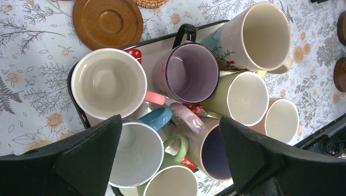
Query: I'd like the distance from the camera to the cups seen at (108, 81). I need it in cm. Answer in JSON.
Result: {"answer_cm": 29.0}
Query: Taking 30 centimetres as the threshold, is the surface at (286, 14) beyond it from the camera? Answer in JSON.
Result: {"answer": true}
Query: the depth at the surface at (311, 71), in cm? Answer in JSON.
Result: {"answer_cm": 49.5}
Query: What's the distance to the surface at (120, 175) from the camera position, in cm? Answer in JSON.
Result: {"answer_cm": 22.0}
